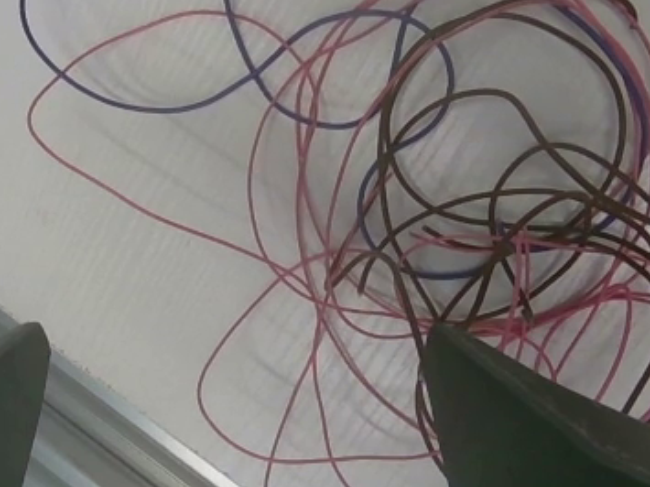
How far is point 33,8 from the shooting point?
0.27 metres

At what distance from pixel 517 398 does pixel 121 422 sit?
21.4 cm

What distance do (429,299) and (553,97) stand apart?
74mm

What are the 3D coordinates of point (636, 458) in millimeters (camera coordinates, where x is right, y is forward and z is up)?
(35, 85, -25)

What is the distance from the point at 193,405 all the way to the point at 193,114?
111mm

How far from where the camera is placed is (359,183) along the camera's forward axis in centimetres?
24.7

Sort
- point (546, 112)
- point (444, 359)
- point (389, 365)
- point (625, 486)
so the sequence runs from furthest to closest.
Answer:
point (389, 365)
point (546, 112)
point (444, 359)
point (625, 486)

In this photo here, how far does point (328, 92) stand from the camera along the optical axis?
0.806 feet

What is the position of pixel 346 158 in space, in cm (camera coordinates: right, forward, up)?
(0.7, 24.7, 2.9)

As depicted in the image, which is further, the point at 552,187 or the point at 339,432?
the point at 339,432

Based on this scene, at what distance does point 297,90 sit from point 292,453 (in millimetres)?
132

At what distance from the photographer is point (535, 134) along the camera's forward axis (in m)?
0.23

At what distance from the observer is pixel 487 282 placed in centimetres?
23.8

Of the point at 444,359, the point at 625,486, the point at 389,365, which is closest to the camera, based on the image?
the point at 625,486

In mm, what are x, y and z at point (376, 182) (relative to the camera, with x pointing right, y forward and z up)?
(17, 246, 21)

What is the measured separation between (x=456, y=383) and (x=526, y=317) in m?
0.11

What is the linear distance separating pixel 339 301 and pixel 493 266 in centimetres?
5.3

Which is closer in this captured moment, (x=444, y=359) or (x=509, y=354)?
(x=444, y=359)

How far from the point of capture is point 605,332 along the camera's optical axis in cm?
23.6

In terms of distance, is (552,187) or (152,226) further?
(152,226)

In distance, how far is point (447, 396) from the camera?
139 millimetres

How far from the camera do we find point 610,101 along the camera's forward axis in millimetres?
228

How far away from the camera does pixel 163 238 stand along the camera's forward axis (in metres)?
0.27
